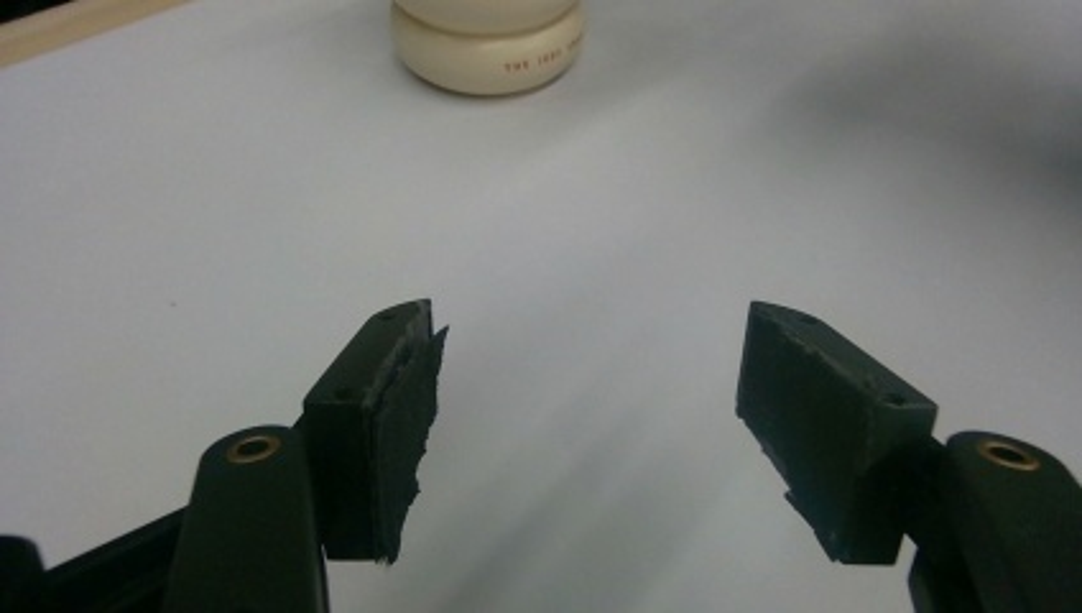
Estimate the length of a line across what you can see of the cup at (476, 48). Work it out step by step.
Real size ~ 9.5 cm
Edge pixels: (394, 48), (580, 48)
Apparent size = 580 - 394 = 186 px
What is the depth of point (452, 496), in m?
0.173
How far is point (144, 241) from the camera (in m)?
0.227
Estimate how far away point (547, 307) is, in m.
0.214
